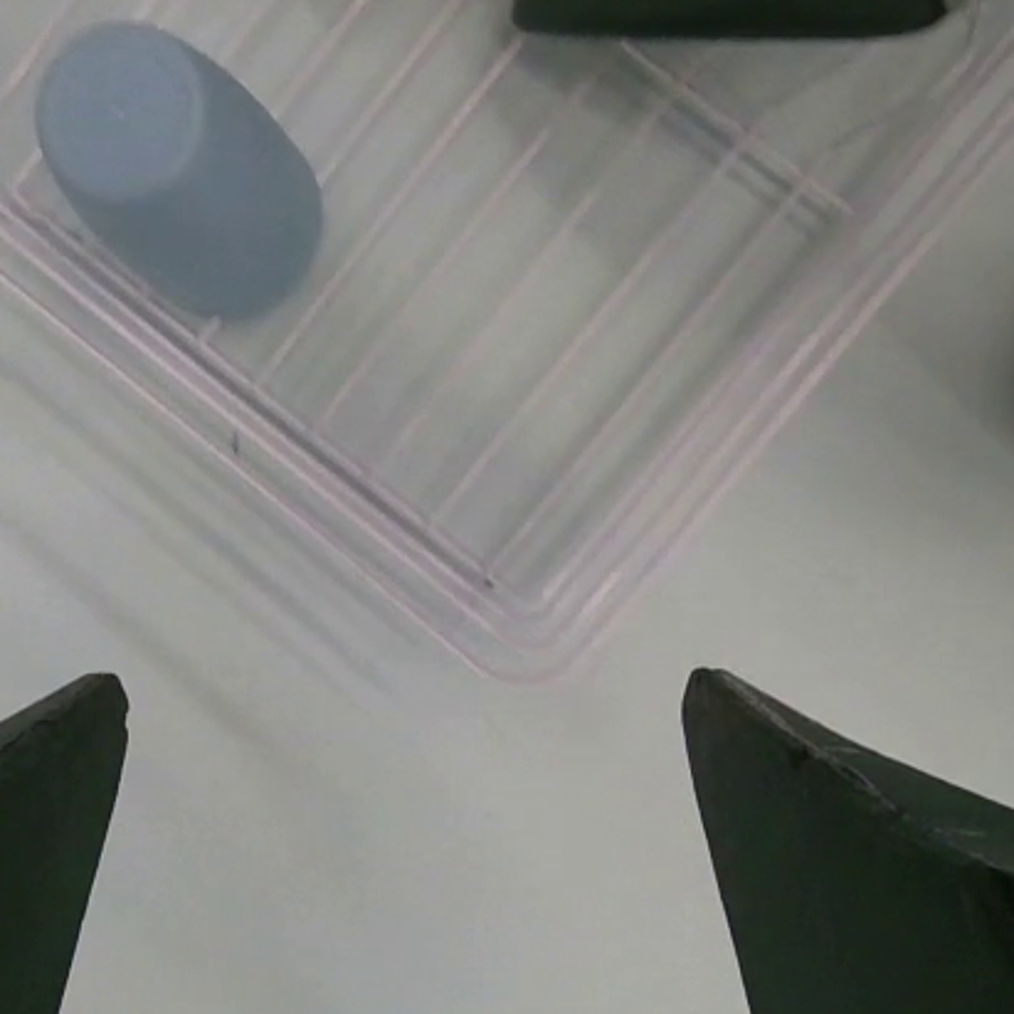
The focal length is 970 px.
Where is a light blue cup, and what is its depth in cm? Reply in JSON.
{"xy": [166, 154], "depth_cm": 27.6}
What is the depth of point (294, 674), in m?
0.400
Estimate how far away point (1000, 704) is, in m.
0.368
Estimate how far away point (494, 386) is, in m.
0.387
